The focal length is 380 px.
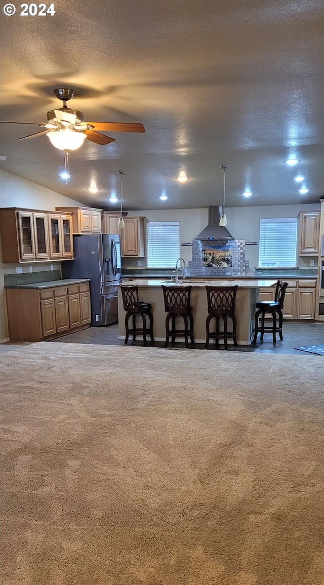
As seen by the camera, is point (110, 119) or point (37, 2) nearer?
point (37, 2)

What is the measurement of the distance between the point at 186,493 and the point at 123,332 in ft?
13.4

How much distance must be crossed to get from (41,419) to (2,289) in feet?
10.9

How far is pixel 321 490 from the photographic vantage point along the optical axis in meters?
2.13

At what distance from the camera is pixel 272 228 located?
761 cm

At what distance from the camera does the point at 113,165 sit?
551 cm

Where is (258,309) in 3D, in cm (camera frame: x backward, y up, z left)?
(-617, -27, -156)

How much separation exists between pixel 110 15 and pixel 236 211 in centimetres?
595

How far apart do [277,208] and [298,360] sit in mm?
3915

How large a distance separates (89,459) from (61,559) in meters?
0.80

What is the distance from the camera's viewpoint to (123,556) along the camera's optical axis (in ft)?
5.55

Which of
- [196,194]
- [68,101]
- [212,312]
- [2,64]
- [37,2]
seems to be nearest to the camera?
[37,2]

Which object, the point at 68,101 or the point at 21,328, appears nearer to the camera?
the point at 68,101

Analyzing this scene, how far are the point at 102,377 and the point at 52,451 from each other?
1.47 m

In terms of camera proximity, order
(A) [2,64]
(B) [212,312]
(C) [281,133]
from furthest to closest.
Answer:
(B) [212,312] > (C) [281,133] > (A) [2,64]

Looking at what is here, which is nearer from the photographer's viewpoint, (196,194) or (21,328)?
(21,328)

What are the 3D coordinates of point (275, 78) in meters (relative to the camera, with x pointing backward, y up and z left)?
(-2.89, 1.62, -0.86)

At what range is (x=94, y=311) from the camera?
7191mm

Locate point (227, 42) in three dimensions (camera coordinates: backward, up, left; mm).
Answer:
(-2338, 1527, -398)

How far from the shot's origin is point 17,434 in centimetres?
281

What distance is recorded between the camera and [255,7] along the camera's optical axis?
79.4 inches

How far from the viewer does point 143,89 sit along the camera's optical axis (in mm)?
3031

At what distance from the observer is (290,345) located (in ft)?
18.0
